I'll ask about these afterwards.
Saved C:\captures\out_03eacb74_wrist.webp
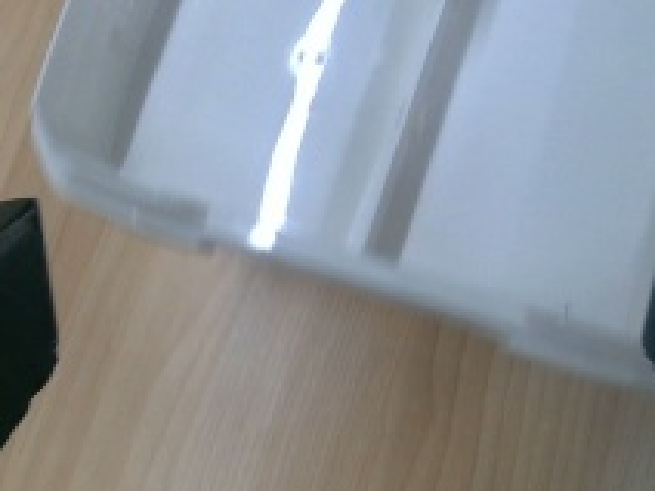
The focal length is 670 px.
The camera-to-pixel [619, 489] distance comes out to 0.257 m.
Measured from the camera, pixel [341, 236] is 0.263 m away.
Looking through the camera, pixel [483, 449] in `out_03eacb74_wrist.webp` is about 0.265 m away.
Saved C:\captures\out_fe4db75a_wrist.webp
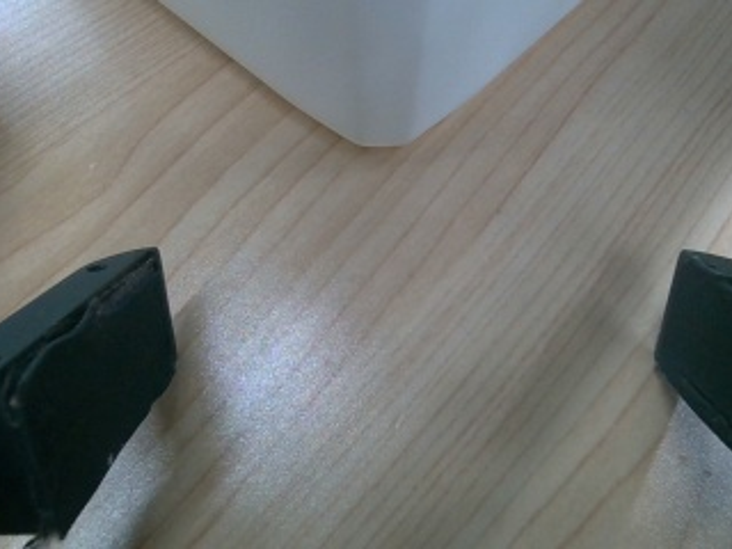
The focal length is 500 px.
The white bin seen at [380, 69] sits 0.082 m from the camera.
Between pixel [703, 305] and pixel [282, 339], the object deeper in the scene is pixel [282, 339].
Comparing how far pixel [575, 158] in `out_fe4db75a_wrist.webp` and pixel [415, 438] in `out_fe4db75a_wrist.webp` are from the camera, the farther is pixel [575, 158] in `out_fe4db75a_wrist.webp`.
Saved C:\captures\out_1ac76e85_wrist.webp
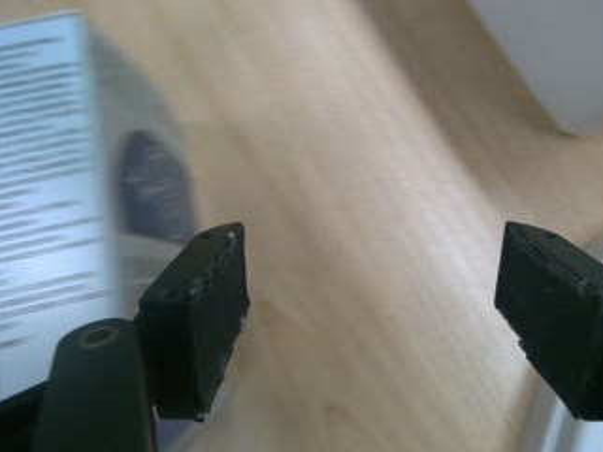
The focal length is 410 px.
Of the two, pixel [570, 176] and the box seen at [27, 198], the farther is pixel [570, 176].
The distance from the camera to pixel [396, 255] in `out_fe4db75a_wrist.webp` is 0.108 m.
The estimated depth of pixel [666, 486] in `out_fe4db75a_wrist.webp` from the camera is 0.090 m.
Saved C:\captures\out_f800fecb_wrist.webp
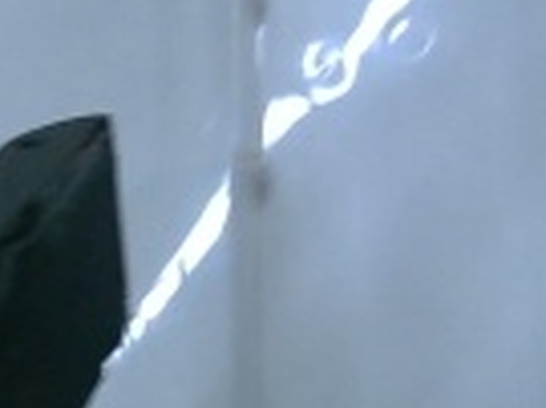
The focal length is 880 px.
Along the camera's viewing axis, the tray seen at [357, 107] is 0.179 m out.
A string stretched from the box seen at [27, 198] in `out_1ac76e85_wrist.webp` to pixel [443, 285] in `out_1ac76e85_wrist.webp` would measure 0.164 m.
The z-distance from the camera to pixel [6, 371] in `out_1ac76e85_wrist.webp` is 0.100 m.
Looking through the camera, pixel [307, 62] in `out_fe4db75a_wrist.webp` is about 0.088 m away.
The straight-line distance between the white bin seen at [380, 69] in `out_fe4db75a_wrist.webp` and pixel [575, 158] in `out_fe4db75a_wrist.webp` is 0.060 m.
